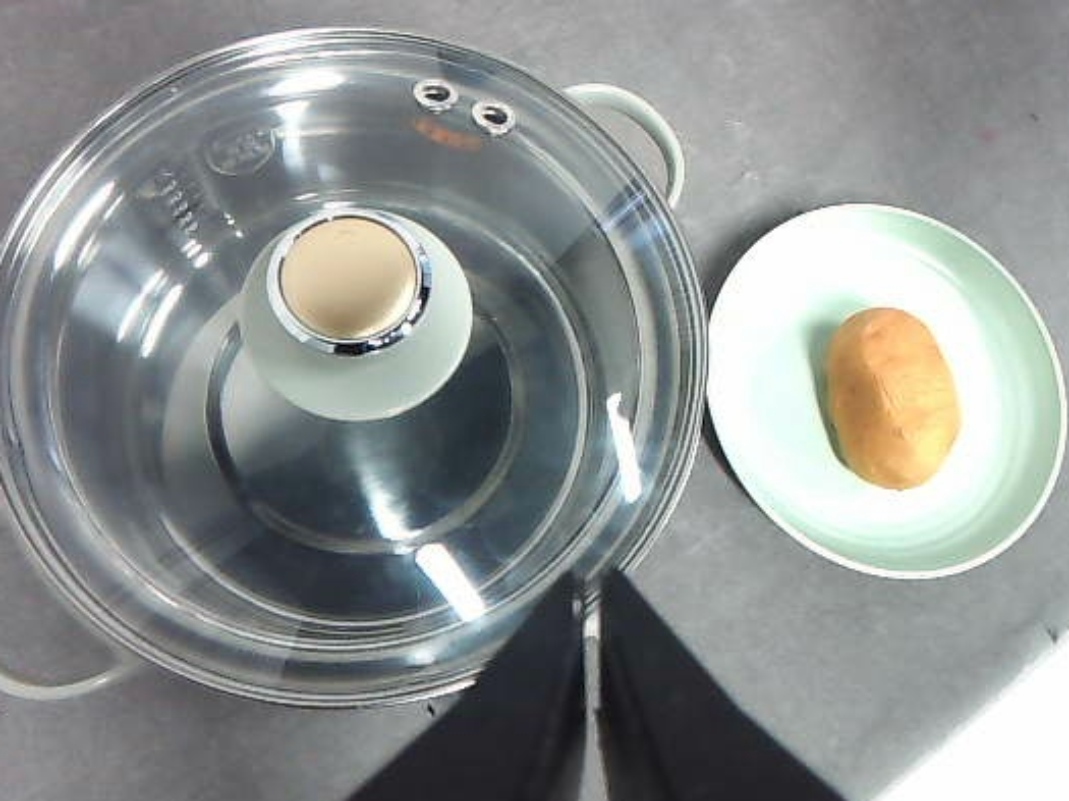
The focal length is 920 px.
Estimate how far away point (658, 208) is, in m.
0.370
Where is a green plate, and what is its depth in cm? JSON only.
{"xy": [837, 261], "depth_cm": 53.5}
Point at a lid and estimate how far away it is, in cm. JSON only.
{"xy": [341, 363], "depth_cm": 28.3}
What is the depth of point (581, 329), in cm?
43.7
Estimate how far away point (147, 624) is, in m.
0.295
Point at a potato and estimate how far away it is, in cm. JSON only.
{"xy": [892, 400], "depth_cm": 45.5}
